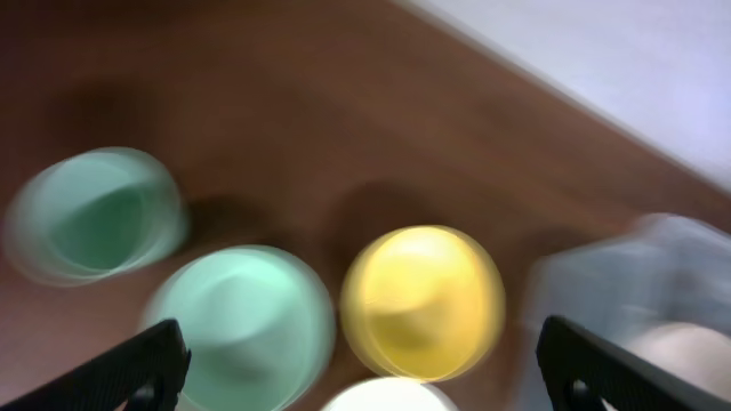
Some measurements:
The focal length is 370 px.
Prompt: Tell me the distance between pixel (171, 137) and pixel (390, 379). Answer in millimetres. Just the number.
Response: 279

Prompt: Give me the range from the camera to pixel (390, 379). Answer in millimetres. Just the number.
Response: 290

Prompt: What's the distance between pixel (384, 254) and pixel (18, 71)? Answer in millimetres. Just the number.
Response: 353

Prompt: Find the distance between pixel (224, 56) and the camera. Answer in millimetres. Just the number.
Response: 356

